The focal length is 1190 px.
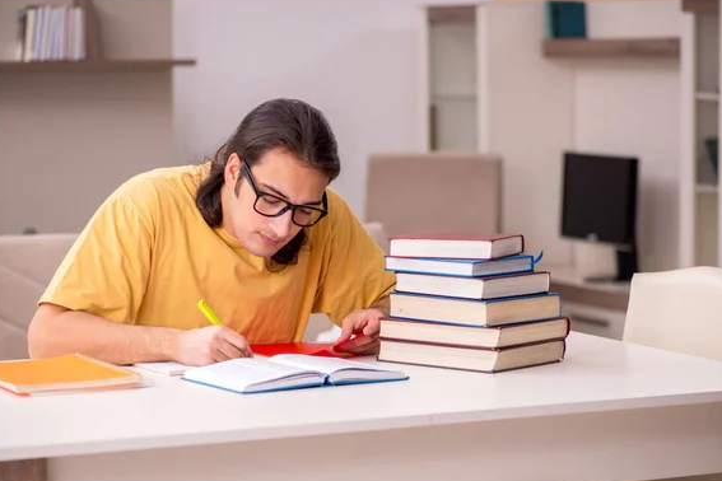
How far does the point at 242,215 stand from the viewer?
6.99ft

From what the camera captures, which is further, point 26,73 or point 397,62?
point 397,62

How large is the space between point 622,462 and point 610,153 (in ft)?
14.3

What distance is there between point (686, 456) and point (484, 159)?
3.69 m

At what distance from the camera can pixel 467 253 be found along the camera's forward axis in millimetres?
1969

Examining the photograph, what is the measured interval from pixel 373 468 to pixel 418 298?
48 centimetres

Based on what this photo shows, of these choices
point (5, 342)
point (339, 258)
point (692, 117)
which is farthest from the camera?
point (692, 117)

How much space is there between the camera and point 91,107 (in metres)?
5.70

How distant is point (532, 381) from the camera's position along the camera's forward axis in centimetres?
187

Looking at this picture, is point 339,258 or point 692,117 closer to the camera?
point 339,258

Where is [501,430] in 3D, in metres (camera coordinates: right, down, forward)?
(0.20, 0.27, 1.67)

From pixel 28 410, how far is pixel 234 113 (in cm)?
493

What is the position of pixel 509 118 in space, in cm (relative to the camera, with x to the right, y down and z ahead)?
(75, -61, 597)

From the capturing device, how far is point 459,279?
197cm

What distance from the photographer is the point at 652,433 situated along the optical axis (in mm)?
1776

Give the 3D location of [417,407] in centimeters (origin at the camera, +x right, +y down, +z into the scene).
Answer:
(8, 23, 164)

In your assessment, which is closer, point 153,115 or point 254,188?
point 254,188

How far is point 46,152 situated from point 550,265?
8.39 feet

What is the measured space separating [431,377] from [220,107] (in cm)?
468

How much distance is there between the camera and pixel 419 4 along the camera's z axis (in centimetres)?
619

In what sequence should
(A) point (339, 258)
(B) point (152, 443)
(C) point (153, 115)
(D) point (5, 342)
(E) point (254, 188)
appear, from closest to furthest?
(B) point (152, 443)
(E) point (254, 188)
(A) point (339, 258)
(D) point (5, 342)
(C) point (153, 115)

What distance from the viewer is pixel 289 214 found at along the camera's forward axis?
6.84 feet

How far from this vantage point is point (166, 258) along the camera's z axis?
222 cm
